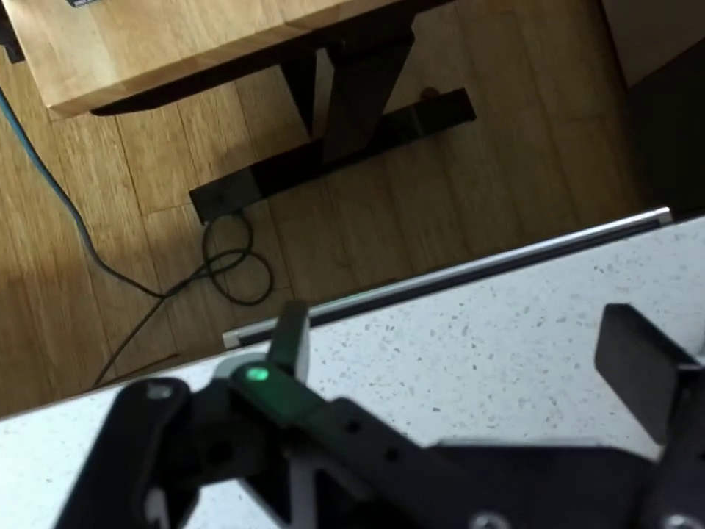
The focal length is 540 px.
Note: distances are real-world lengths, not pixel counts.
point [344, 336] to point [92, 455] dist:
209 mm.
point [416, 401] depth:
295 mm.
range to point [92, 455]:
90 mm.
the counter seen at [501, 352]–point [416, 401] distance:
56 mm.
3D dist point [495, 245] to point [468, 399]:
956 mm.
